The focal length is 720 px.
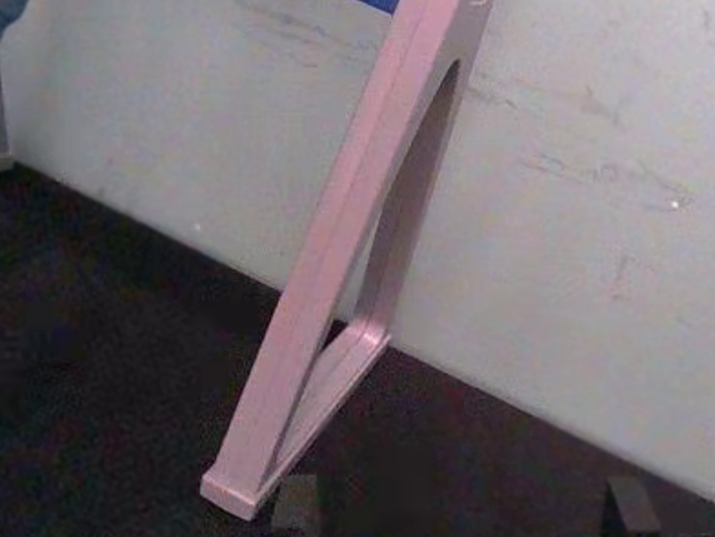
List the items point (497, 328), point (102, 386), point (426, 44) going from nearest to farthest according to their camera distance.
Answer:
point (426, 44), point (102, 386), point (497, 328)

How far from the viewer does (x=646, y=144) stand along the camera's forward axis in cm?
36.2

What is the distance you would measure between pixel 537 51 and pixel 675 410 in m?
0.219

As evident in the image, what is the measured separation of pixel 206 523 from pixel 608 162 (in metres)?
0.263

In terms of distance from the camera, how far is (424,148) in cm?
33.2

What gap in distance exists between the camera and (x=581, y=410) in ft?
1.381

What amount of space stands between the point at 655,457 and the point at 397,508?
0.181 m

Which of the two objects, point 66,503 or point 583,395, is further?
point 583,395

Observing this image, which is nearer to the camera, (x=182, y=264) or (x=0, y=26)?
(x=0, y=26)

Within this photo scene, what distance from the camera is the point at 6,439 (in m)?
0.303

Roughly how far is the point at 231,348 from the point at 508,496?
0.166m

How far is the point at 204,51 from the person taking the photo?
17.16 inches

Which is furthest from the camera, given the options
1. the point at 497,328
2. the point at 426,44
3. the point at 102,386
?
the point at 497,328

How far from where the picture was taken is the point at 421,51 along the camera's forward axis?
25.2 cm

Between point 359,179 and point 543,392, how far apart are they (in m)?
0.223

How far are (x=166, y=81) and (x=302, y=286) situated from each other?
0.232m

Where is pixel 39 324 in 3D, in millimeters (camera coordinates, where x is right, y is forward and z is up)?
(-156, 369, -28)

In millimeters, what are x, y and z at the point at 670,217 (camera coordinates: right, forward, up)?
(167, 369, 27)

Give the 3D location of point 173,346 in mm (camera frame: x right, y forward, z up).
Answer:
(-95, 385, -41)

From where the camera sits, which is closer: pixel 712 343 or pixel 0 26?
pixel 0 26

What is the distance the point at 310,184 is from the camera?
1.442 feet

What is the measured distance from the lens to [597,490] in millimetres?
382

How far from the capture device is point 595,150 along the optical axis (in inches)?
14.64
